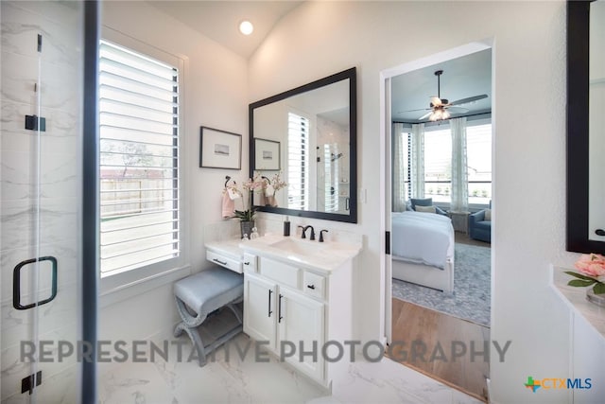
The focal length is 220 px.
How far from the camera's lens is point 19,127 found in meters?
1.17

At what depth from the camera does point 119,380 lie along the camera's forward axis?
151 cm

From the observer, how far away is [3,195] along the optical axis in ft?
3.62

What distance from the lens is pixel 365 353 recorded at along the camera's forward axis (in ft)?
5.69

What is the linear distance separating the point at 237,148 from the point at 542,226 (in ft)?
7.89

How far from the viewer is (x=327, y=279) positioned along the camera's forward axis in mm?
1348

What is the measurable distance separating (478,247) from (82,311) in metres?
5.67

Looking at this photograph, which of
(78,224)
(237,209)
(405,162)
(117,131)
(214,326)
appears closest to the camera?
(78,224)

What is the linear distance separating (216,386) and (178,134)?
6.27ft

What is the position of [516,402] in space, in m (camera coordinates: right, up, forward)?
(1.22, -1.15, 1.24)

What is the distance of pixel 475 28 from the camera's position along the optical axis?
128 cm

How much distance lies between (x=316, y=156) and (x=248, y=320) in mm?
1507

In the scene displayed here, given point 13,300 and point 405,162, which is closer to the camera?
point 13,300

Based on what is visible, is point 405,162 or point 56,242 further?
point 405,162

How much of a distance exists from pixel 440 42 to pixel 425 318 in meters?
2.34

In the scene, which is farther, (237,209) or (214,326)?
(237,209)

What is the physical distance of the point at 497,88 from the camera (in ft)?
4.01

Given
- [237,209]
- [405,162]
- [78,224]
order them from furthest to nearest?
[405,162], [237,209], [78,224]

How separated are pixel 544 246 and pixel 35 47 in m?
2.94

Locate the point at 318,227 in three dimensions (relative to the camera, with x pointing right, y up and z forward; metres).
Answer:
(0.14, -0.23, 1.96)

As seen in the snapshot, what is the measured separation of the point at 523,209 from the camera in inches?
46.9

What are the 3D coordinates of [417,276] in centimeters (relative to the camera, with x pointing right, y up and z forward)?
(149, -97, 282)

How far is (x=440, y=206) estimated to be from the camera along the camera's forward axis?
5621mm
